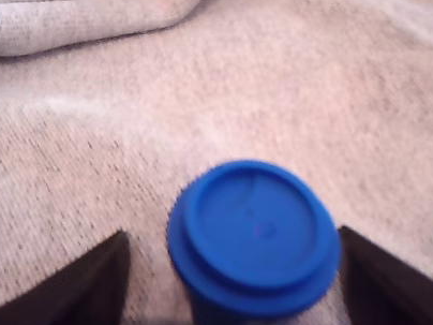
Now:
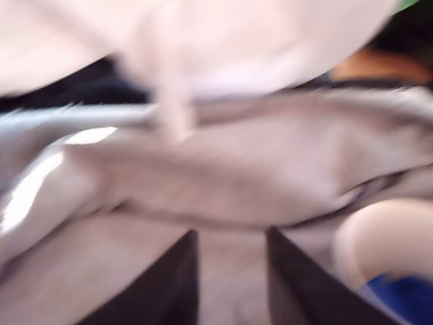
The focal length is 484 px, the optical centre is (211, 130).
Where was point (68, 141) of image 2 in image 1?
out of view
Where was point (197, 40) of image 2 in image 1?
out of view
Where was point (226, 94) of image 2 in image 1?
out of view
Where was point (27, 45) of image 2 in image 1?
out of view
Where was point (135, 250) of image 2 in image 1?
out of view
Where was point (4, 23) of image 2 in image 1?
out of view
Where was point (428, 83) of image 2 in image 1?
out of view
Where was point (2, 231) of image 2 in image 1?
out of view
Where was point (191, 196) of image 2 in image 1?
out of view
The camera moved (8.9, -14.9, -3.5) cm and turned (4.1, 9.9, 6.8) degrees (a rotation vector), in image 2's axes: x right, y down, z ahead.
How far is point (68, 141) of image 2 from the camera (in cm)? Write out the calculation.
Same point in image 1: out of view, so can't triangulate
Depth by eye ≈ 31.8 cm
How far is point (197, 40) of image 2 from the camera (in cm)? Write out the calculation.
Same point in image 1: out of view, so can't triangulate
Depth by eye ≈ 29.7 cm
